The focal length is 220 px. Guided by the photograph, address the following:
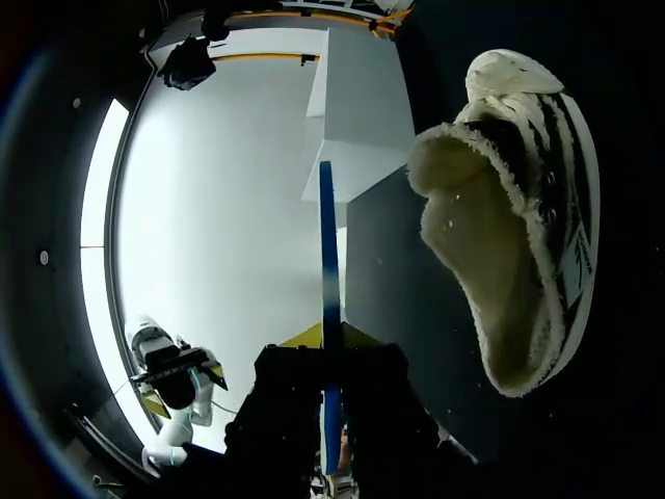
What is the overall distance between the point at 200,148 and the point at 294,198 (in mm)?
835

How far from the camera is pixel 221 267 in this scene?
136.6cm

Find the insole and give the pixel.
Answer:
(326, 238)

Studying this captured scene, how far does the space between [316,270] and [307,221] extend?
341mm

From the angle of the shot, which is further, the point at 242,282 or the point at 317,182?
the point at 242,282

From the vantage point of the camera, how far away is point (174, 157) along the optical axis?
1.23 m

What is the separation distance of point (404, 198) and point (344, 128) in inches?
5.77

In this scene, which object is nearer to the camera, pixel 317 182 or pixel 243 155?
pixel 317 182

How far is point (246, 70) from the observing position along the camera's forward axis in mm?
1260

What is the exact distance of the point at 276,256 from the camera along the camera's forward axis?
144.0 centimetres

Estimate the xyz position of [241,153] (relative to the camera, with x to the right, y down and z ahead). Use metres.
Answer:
(-0.646, -0.657, 1.340)

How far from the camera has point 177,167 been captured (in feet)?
4.08

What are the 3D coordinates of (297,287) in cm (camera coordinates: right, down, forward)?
(-25.0, 27.7, 148.1)

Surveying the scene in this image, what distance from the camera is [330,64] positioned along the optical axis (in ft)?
0.85

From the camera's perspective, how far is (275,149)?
1.39m

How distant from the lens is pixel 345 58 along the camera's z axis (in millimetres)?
264

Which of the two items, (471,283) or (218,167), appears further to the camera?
(218,167)

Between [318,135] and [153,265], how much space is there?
1.54m

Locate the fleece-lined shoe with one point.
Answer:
(520, 228)
